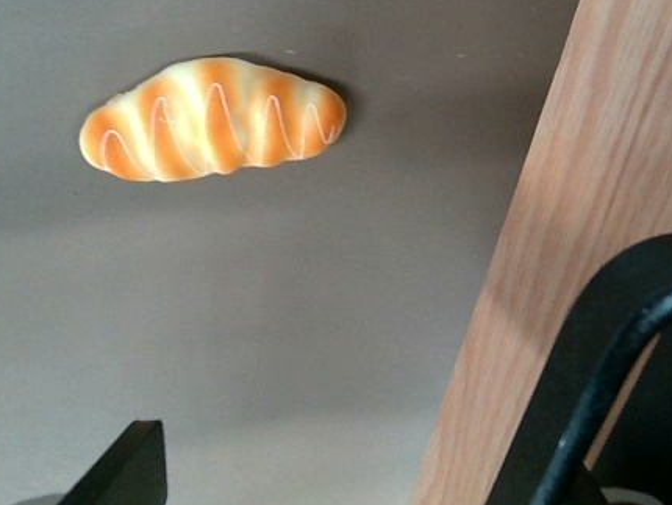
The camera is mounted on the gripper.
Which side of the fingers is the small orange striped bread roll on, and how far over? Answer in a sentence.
To line the gripper up with the small orange striped bread roll, it needs to move 0.073 metres to the left.
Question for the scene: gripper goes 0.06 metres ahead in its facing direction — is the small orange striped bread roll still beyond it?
Yep
